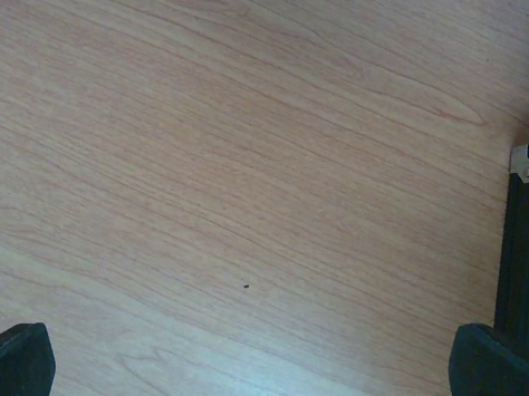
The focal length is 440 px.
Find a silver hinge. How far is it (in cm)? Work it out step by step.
Position in the image: (521, 165)
Opposite edges: (521, 145), (521, 179)
Size in pixels = 179 − 145 = 34 px
Physical size ≈ 1.8 cm
Distance from the camera = focal length × physical size / size in pixels = 440 × 1.8 / 34 = 23.3 cm
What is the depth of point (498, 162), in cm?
24.5
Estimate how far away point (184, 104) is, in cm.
24.2
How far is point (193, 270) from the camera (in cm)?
24.2
